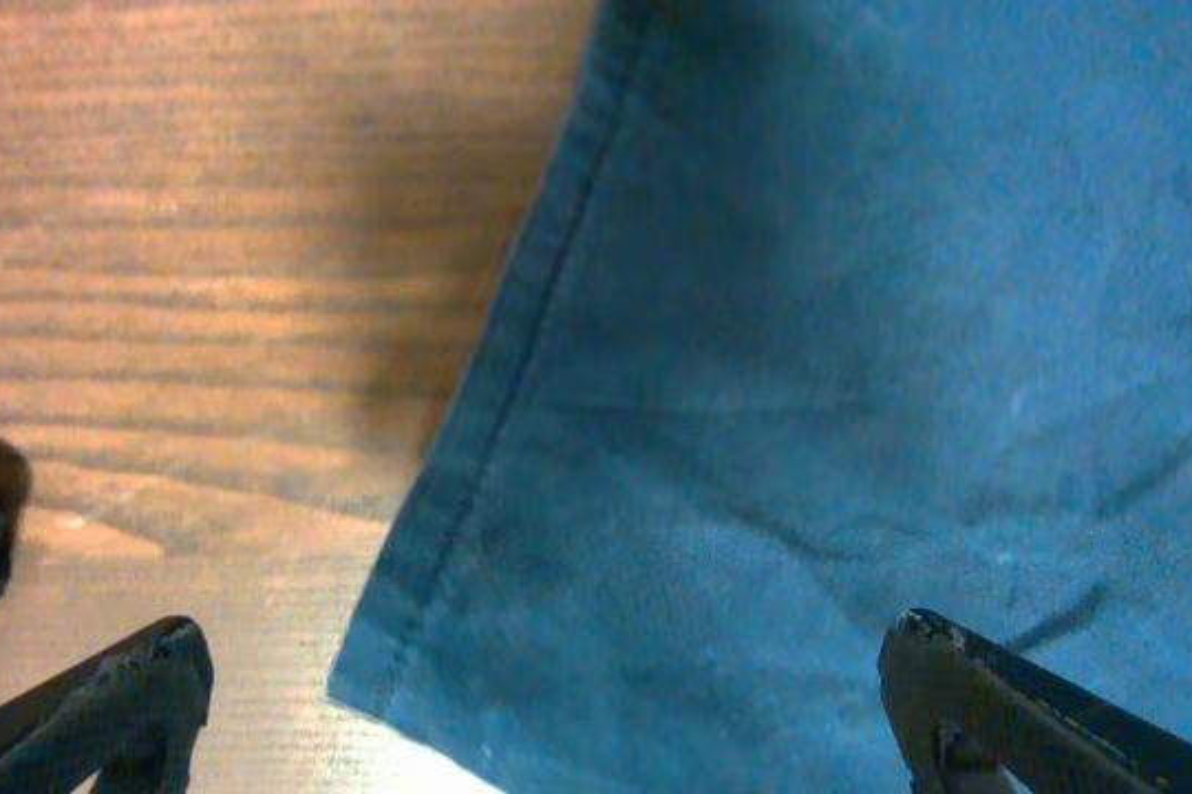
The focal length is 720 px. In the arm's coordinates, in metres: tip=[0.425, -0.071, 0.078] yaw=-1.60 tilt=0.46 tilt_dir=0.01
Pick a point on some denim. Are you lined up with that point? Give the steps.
Denim: at (853, 393)
Spot straight below the gripper: (549, 532)
Gap right in the image ≈ 0.075 m
Gap up in the image ≈ 0.036 m
Image right, in the arm's axes = (cos(yaw), sin(yaw)) = (cos(-1.60), sin(-1.60)) = (-0.029, -1.000)
Image up, in the arm's axes = (-sin(yaw), cos(yaw)) = (1.000, -0.029)
Move = gap right × image right + gap up × image up = 0.075 × (-0.029, -1.000) + 0.036 × (1.000, -0.029) = (0.034, -0.076) m
Goal = tip + move = (0.425, -0.071) + (0.034, -0.076) = (0.459, -0.147) m
Length of the move = √(0.034² + (-0.076)²) = 0.083 m
Lined up (within 0.02 m)? 0.083 ≥ 0.02, so no
